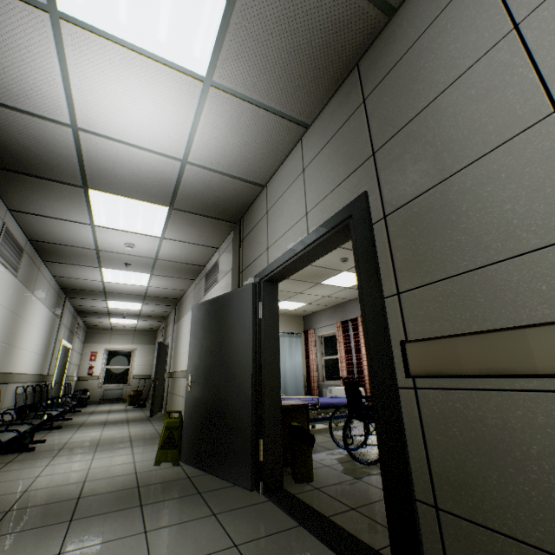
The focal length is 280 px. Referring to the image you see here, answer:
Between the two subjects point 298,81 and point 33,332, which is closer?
point 298,81

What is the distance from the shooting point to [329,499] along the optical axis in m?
2.43

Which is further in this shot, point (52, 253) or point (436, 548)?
point (52, 253)

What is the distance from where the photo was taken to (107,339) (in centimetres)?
1320

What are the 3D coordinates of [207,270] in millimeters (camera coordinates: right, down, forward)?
(-1465, -155, 5824)

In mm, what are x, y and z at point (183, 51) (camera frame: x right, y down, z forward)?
(-689, -1654, 2031)

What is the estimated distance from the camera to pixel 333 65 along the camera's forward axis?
215 centimetres

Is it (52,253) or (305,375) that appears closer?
(52,253)

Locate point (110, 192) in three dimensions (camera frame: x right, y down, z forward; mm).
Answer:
(-2129, -1089, 3539)

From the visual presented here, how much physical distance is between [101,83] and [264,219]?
1.93 metres

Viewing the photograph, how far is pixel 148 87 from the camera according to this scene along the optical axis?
2273 millimetres

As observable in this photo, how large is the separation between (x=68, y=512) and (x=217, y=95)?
372cm

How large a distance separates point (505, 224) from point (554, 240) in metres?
0.18

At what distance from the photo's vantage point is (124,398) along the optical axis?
12828 millimetres

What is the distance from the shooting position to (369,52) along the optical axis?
6.72 ft

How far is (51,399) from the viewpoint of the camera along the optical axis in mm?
5645

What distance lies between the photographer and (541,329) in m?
0.95

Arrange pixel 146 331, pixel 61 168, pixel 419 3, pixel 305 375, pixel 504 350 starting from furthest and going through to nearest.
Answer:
1. pixel 146 331
2. pixel 305 375
3. pixel 61 168
4. pixel 419 3
5. pixel 504 350

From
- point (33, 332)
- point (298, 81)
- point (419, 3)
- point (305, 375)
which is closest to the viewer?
point (419, 3)

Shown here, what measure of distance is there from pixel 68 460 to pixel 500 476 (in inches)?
196

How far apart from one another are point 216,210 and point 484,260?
3.43 meters

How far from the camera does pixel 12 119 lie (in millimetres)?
2520

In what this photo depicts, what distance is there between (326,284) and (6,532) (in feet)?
21.5
